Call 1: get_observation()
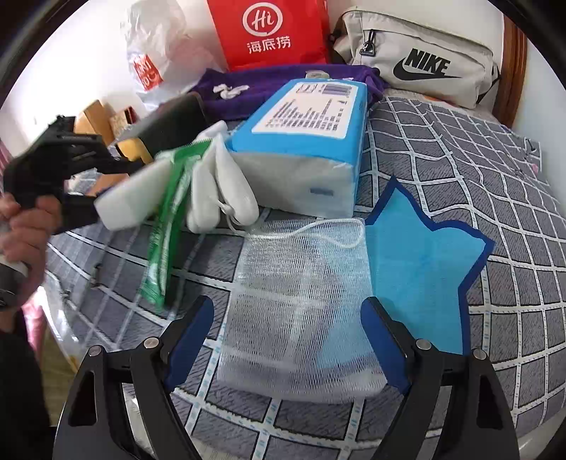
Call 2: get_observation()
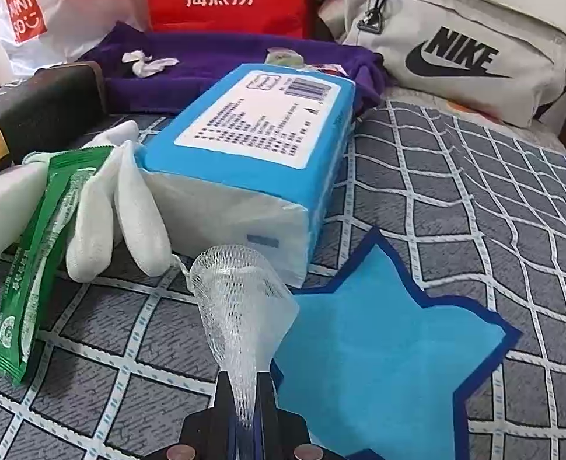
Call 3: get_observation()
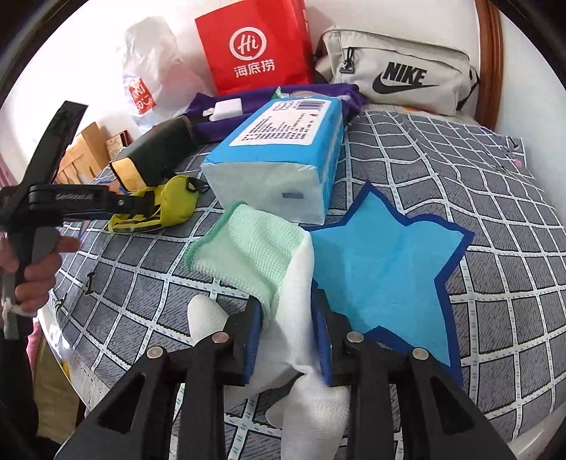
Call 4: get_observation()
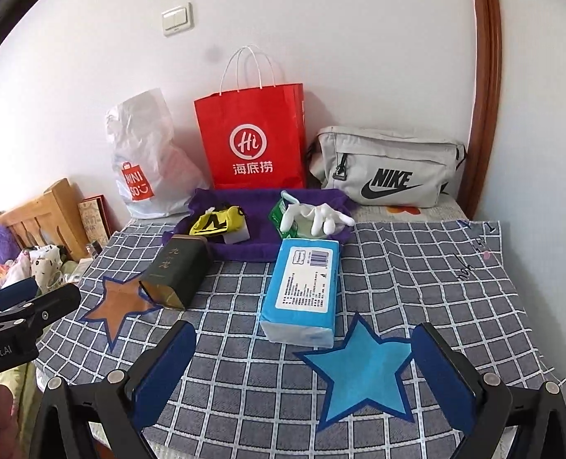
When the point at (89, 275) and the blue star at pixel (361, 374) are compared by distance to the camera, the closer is the blue star at pixel (361, 374).
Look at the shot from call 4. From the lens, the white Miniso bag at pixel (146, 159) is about 49.7 centimeters away.
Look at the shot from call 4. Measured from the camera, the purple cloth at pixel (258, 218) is 56.0 centimeters away.
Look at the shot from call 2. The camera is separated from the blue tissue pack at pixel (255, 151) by 16.1 centimeters.
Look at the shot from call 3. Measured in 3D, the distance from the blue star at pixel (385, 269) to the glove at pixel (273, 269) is 6.8 centimeters.
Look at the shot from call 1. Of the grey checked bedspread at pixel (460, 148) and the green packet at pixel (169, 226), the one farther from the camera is the grey checked bedspread.
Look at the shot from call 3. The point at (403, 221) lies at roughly 14.6 centimeters from the camera.
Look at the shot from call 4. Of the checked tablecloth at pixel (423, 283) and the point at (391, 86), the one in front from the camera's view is the checked tablecloth at pixel (423, 283).
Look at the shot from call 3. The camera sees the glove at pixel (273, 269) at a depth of 12.0 centimeters.
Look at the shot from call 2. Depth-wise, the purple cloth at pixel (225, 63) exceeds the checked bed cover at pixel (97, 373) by 28.5 centimeters.
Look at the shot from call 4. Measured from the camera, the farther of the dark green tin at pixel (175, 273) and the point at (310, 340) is the dark green tin at pixel (175, 273).
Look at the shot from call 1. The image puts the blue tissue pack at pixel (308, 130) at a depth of 12.5 centimeters.
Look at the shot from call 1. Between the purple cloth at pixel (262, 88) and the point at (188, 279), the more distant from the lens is the purple cloth at pixel (262, 88).
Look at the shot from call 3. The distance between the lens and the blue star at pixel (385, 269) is 12.3 centimeters.
